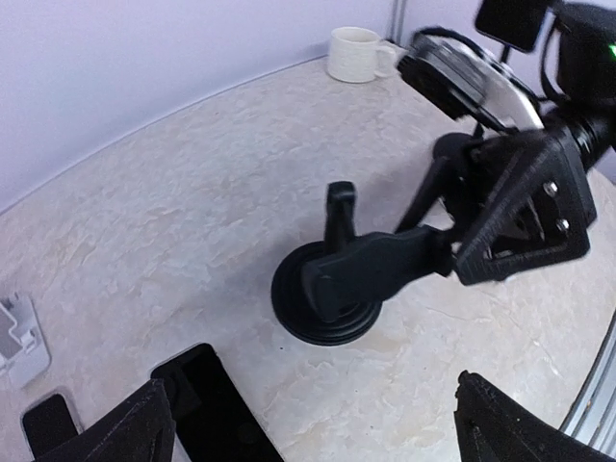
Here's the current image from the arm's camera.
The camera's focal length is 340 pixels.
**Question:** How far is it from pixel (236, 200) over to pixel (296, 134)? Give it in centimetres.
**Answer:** Straight line: 15.2 centimetres.

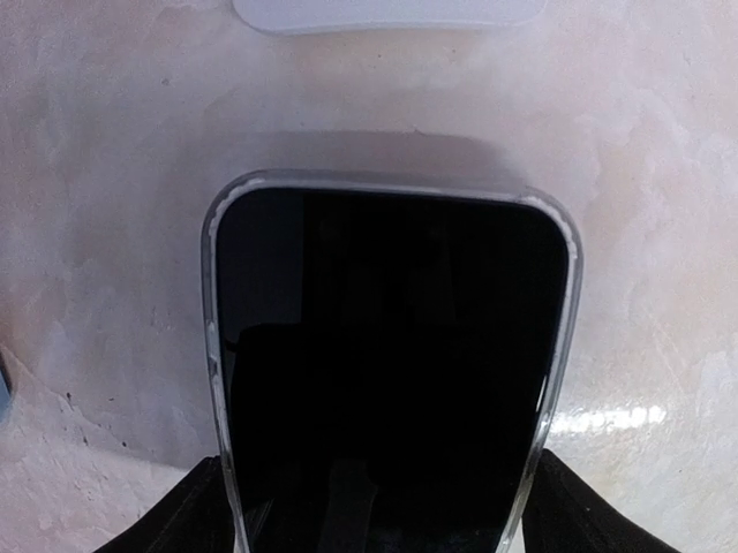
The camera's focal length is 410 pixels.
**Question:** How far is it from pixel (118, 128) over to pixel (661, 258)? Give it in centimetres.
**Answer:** Straight line: 13.8 centimetres.

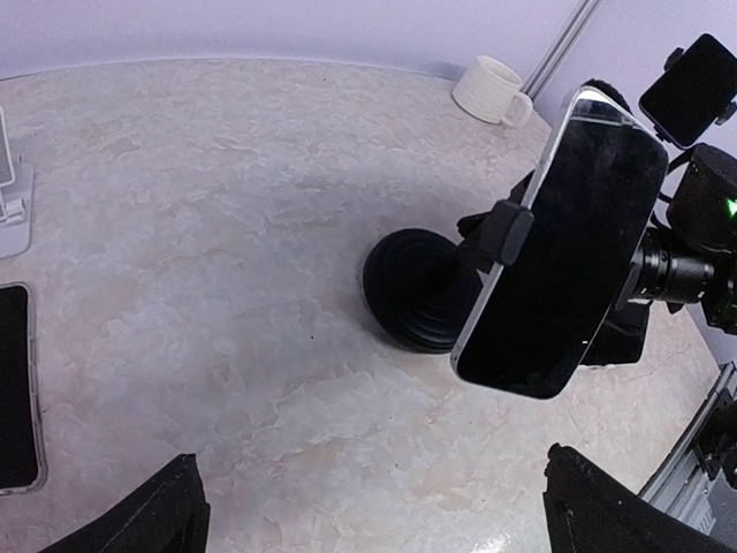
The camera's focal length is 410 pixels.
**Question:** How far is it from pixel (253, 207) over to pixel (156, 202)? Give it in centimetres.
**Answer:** Straight line: 9.1 centimetres.

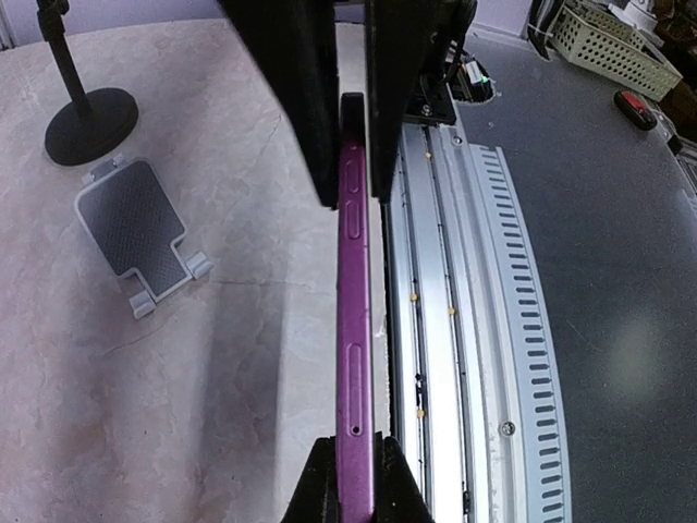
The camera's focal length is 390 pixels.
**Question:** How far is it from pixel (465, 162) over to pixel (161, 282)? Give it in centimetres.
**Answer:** Straight line: 29.3 centimetres.

